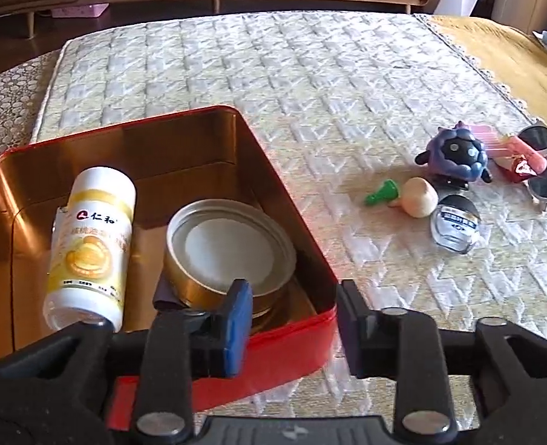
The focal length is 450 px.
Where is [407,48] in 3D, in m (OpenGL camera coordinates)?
(0.173, 0.222, -0.537)

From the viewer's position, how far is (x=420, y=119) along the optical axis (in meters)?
0.425

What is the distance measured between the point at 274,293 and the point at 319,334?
0.042 metres

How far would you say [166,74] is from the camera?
458mm

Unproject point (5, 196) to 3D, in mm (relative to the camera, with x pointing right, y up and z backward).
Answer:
(-188, 14, -279)

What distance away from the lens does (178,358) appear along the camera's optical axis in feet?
0.272

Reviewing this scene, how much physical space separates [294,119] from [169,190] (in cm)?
14.7

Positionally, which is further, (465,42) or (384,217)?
(465,42)

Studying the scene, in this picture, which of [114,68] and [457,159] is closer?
[457,159]

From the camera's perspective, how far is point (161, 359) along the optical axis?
8.2 centimetres

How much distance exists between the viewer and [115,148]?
0.304 m

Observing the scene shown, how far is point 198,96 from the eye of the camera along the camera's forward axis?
43.3cm

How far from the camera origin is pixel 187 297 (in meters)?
0.242

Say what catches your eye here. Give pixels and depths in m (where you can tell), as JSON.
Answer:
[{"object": "red tin box", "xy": [305, 327], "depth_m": 0.201}, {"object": "round gold tin", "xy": [230, 248], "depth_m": 0.261}, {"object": "small radish toy", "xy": [411, 195], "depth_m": 0.322}, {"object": "purple toy", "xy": [460, 156], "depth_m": 0.328}, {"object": "small glass bottle", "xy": [457, 222]}]

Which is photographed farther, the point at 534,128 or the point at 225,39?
the point at 225,39

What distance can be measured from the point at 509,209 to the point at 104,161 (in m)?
0.322

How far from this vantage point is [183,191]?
1.089 feet

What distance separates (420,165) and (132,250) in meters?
0.246
